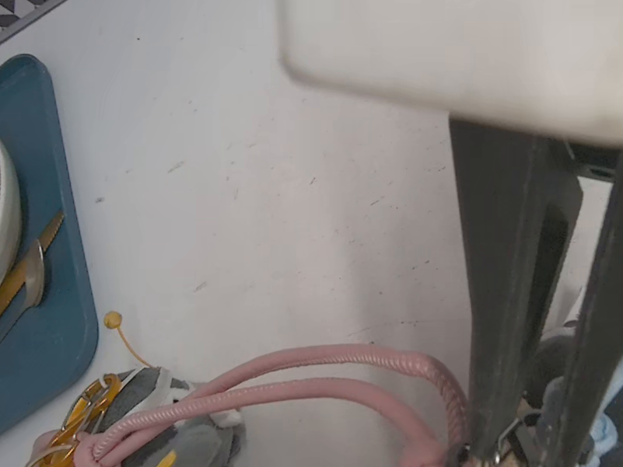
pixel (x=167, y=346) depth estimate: 38 cm
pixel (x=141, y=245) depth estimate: 41 cm
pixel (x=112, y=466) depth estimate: 25 cm
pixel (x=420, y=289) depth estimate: 29 cm
